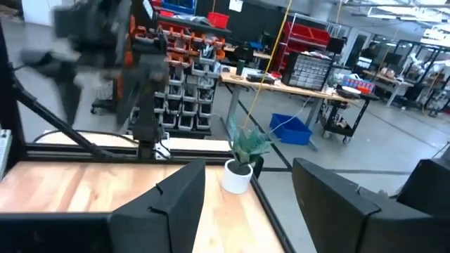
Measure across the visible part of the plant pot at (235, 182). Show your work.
True size: about 8.6 cm
Edge pixels: (224, 173), (249, 181)
Apparent size = sqrt((249 - 224)^2 + (181 - 173)^2) = 26 px
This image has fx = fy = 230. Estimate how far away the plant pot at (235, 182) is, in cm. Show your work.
Depth = focal length * true size / apparent size = 230 * 8.6 / 26 = 76.1 cm
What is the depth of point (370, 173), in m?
2.758
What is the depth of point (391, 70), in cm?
539.4
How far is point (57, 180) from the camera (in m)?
0.637
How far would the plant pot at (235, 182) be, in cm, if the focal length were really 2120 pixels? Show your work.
Depth = focal length * true size / apparent size = 2120 * 8.6 / 26 = 701.2 cm
